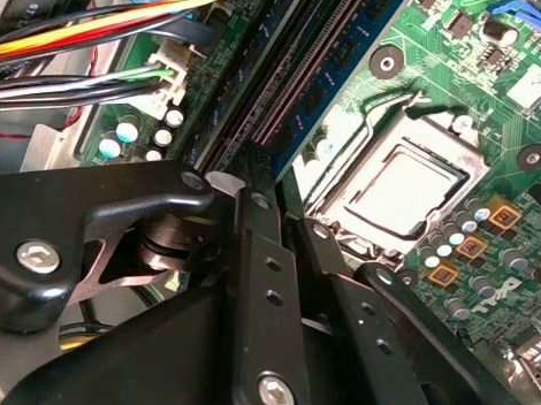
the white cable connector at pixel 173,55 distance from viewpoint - 5.6 inches.
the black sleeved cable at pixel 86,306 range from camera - 9.4 inches.
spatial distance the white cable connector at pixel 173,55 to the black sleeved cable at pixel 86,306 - 5.9 inches.
